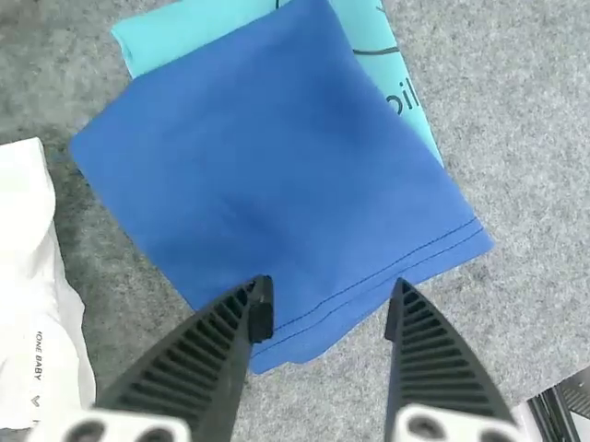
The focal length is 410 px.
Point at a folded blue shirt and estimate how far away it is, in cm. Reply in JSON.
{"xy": [277, 176], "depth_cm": 20.7}
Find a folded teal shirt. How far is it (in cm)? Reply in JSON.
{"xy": [410, 92], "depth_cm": 25.3}
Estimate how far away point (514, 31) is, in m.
0.294
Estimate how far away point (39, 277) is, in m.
0.201
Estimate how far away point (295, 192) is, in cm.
20.8
